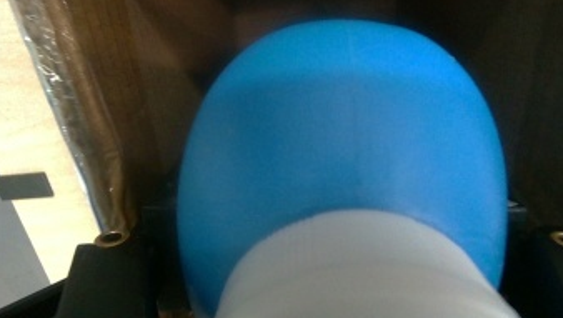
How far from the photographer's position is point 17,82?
24.8cm

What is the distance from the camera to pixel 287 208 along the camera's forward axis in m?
0.07

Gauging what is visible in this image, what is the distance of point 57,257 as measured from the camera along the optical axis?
309mm

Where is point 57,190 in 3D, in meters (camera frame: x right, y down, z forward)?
(-0.176, 0.025, 0.281)

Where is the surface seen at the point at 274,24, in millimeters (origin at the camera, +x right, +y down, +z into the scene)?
(-4, -77, 206)

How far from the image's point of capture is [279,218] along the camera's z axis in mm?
71

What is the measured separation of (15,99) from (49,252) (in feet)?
0.44

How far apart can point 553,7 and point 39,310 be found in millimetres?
123

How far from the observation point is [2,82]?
249 mm

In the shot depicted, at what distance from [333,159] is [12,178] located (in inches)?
11.98

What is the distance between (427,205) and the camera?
2.75 inches

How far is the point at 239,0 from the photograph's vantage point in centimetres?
20.1

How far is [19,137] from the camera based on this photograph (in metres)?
0.27

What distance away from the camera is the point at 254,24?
0.21 m

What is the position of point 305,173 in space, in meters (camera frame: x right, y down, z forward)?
(0.005, 0.003, 0.070)
